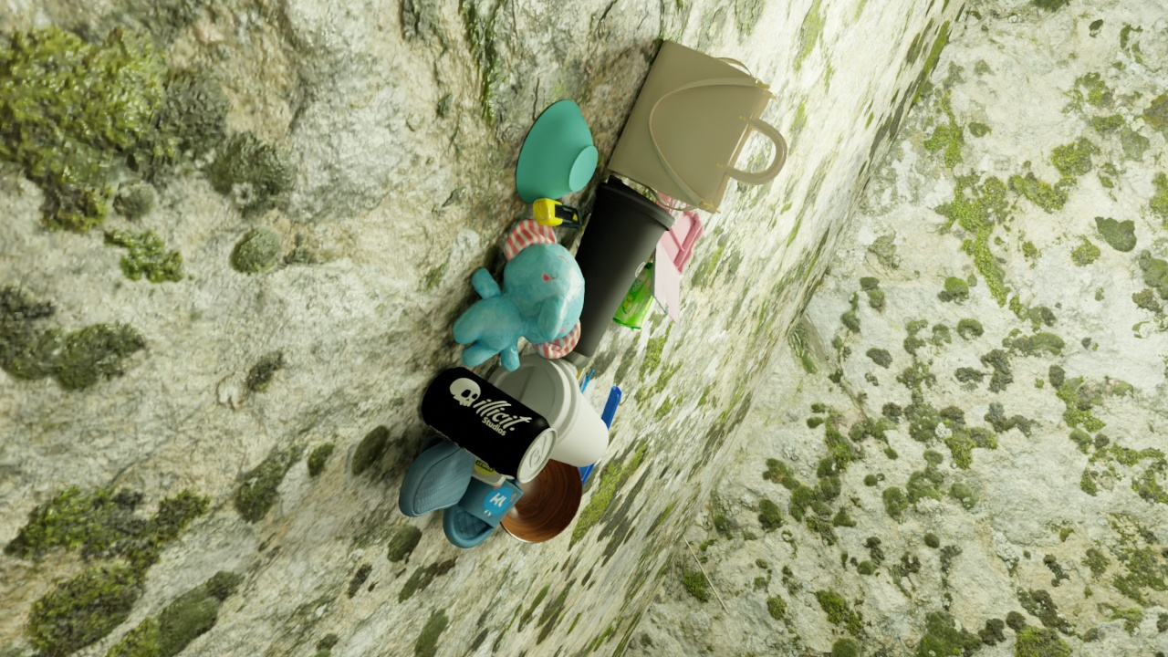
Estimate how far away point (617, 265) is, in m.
1.018
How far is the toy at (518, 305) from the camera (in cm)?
95.1
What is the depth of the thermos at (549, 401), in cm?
112.9
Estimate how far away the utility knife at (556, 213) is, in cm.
97.9
